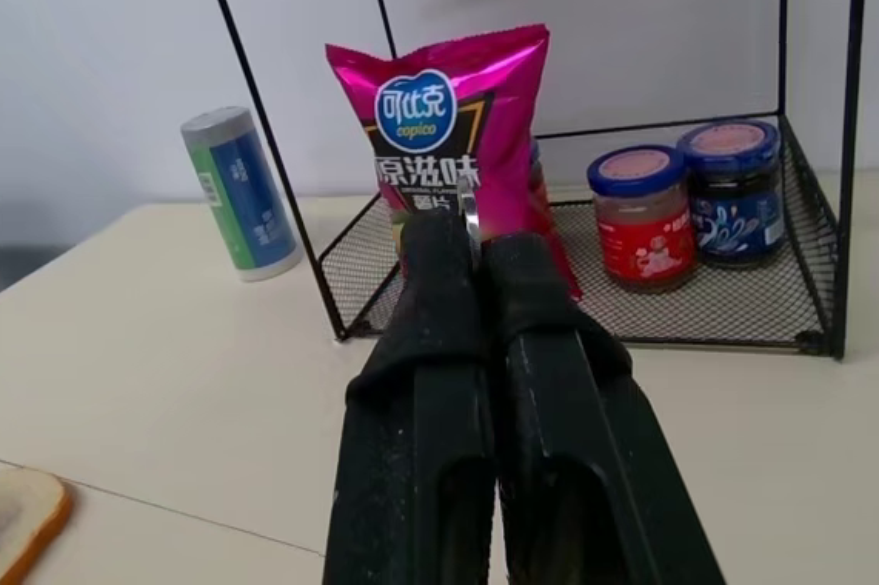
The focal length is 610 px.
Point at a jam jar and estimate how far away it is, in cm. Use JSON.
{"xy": [638, 180], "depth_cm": 35.0}
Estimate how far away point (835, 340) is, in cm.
29.6
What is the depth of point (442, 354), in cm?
6.4
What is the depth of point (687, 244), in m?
0.371
